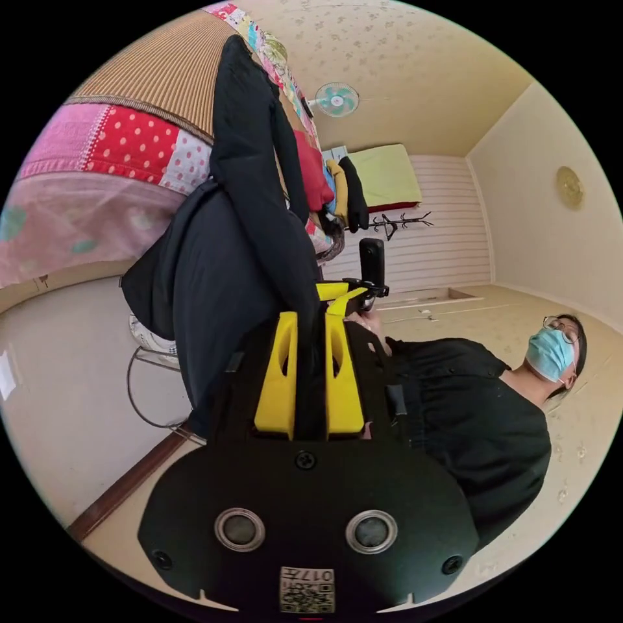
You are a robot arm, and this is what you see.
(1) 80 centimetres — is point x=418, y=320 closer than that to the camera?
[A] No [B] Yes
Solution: A
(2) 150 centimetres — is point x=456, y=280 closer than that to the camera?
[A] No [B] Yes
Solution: A
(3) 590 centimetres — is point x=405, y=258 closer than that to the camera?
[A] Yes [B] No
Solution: A
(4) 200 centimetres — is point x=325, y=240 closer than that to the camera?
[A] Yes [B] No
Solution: A
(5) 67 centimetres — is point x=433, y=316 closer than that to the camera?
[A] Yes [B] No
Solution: B
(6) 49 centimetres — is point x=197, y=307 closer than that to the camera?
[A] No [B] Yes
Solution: B
